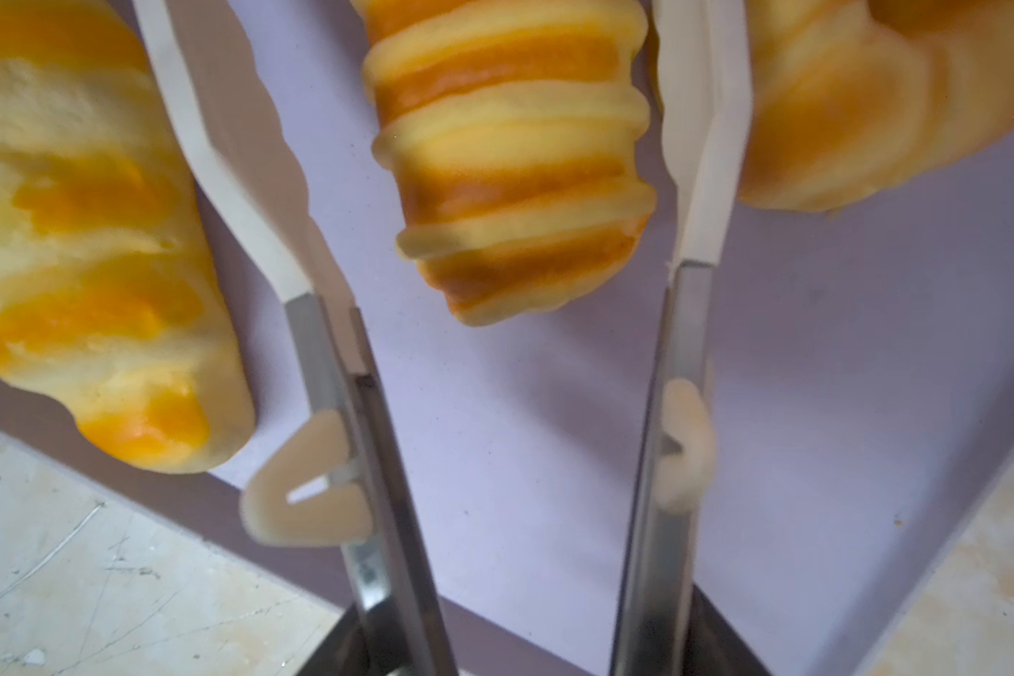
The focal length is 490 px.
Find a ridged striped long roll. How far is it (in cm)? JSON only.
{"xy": [505, 24], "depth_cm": 9.6}
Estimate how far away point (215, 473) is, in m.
0.149
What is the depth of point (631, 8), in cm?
9.9
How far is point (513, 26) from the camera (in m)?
0.096
